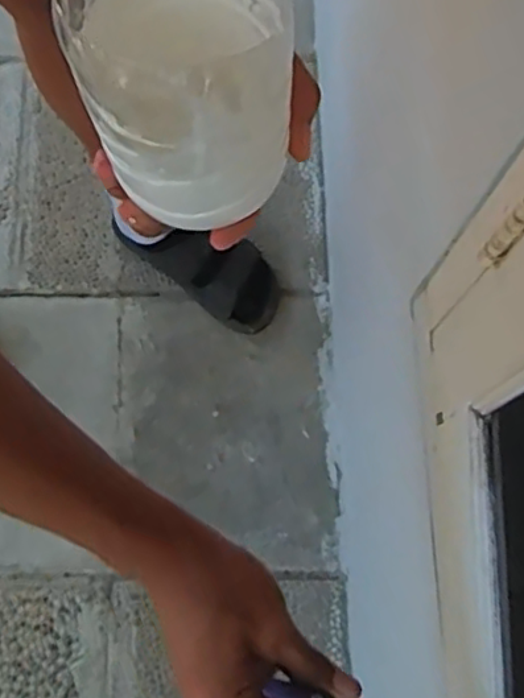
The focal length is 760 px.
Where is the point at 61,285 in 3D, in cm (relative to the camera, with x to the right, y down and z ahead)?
(-30.2, -9.5, 112.6)

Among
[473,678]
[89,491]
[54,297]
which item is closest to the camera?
[89,491]

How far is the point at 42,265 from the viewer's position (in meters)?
1.13

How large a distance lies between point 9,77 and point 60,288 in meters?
0.39

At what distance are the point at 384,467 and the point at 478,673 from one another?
0.55m

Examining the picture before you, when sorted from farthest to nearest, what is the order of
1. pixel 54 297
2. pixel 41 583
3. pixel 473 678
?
pixel 54 297, pixel 41 583, pixel 473 678

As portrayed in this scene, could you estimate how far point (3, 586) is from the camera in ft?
3.28

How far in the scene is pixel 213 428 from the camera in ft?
3.55

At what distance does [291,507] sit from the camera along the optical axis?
104.9 centimetres

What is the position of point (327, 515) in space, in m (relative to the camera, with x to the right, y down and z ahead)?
(0.089, 0.225, 1.045)

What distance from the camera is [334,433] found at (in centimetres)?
108.0

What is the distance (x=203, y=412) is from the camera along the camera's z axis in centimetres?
108.7

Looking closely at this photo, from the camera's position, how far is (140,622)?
1005 mm

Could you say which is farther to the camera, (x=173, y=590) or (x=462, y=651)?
(x=462, y=651)

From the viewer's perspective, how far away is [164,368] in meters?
1.10

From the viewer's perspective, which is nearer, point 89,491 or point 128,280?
point 89,491

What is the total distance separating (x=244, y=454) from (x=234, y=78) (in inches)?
32.28

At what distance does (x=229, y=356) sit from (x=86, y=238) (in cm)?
29.0

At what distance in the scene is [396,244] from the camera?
2.375 ft

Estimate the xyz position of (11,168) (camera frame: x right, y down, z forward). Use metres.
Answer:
(-0.397, -0.286, 1.174)

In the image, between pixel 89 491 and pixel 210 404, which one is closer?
pixel 89 491

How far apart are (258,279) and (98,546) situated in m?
0.74

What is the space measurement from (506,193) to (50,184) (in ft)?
2.88
